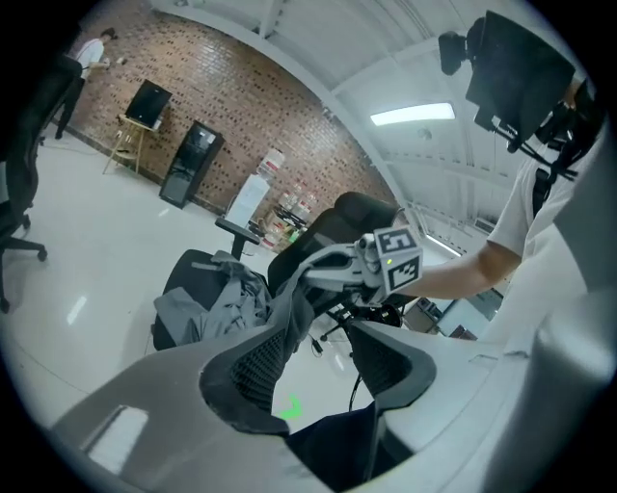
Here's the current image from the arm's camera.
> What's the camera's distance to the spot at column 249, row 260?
172 cm
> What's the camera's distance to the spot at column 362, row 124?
207 cm
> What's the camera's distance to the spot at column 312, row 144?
204 cm
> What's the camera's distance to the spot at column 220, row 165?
172 cm
